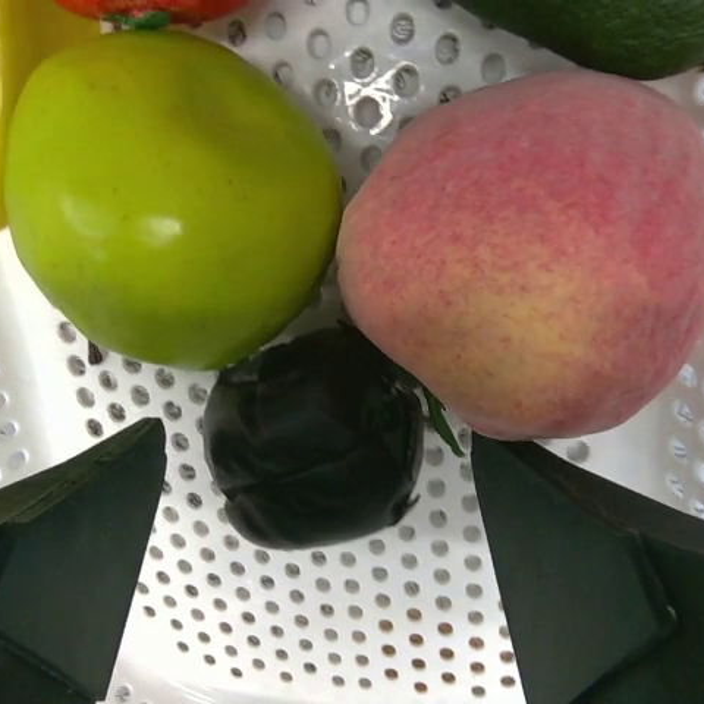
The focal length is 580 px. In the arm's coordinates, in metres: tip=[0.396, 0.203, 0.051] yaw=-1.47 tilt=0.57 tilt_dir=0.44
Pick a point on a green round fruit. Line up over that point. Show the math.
Green round fruit: at (173, 194)
Going straight down, the gripper lands at: (317, 432)
Error right in the image ≈ -0.018 m
Error up in the image ≈ 0.061 m
Image right, in the arm's axes = (cos(yaw), sin(yaw)) = (cos(-1.47), sin(-1.47)) = (0.101, -0.995)
Image up, in the arm's axes = (-sin(yaw), cos(yaw)) = (0.995, 0.101)
Move = error right * image right + error up * image up = -0.018 * (0.101, -0.995) + 0.061 * (0.995, 0.101) = (0.059, 0.024) m
New position = tip + move = (0.396, 0.203) + (0.059, 0.024) = (0.455, 0.227) m
Distance to move = sqrt(0.059^2 + 0.024^2) = 0.064 m
Lined up before moving (within 0.02 m)? 0.064 >= 0.02, so no
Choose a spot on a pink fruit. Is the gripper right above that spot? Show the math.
Pink fruit: at (533, 238)
Going straight down, the gripper lands at: (317, 432)
Error right in the image ≈ 0.043 m
Error up in the image ≈ 0.056 m
Image right, in the arm's axes = (cos(yaw), sin(yaw)) = (cos(-1.47), sin(-1.47)) = (0.101, -0.995)
Image up, in the arm's axes = (-sin(yaw), cos(yaw)) = (0.995, 0.101)
Move = error right * image right + error up * image up = 0.043 * (0.101, -0.995) + 0.056 * (0.995, 0.101) = (0.060, -0.037) m
New position = tip + move = (0.396, 0.203) + (0.060, -0.037) = (0.456, 0.166) m
Distance to move = sqrt(0.060^2 + (-0.037)^2) = 0.070 m
Lined up (within 0.02 m)? 0.070 >= 0.02, so no
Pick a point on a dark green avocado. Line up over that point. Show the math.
Dark green avocado: at (643, 40)
Going straight down, the gripper lands at: (317, 432)
Error right in the image ≈ 0.061 m
Error up in the image ≈ 0.087 m
Image right, in the arm's axes = (cos(yaw), sin(yaw)) = (cos(-1.47), sin(-1.47)) = (0.101, -0.995)
Image up, in the arm's axes = (-sin(yaw), cos(yaw)) = (0.995, 0.101)
Move = error right * image right + error up * image up = 0.061 * (0.101, -0.995) + 0.087 * (0.995, 0.101) = (0.093, -0.052) m
New position = tip + move = (0.396, 0.203) + (0.093, -0.052) = (0.489, 0.151) m
Distance to move = sqrt(0.093^2 + (-0.052)^2) = 0.107 m
Lined up before moving (within 0.02 m)? 0.107 >= 0.02, so no
